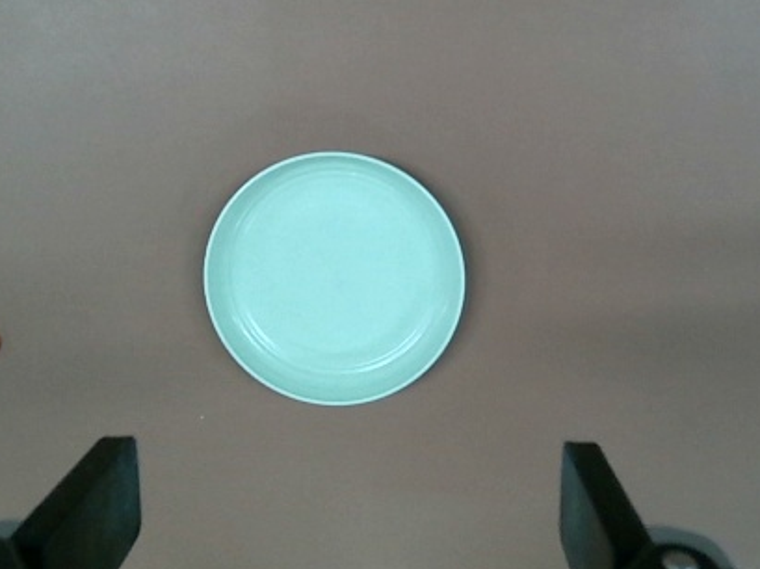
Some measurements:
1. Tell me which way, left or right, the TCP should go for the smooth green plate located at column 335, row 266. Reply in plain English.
The lateral correction needed for the smooth green plate located at column 335, row 266 is to the left.
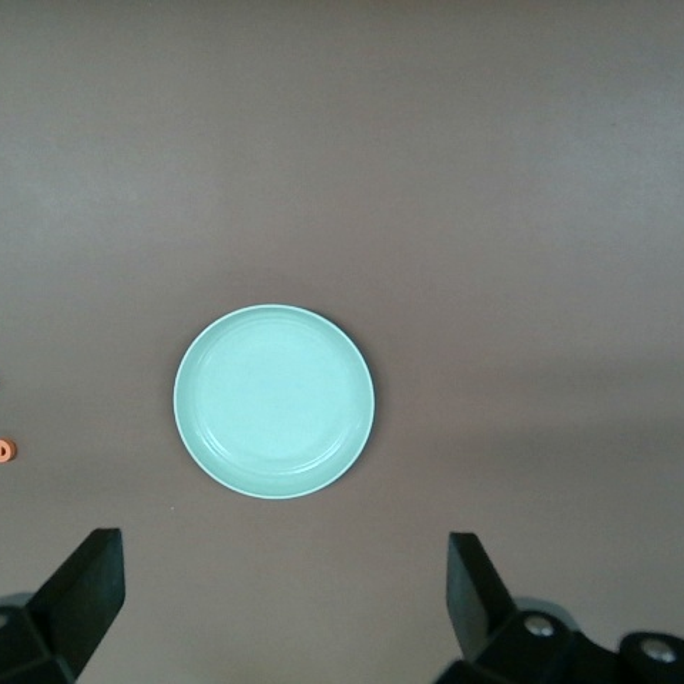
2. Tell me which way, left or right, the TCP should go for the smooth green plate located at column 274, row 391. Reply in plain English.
The lateral correction needed for the smooth green plate located at column 274, row 391 is to the left.
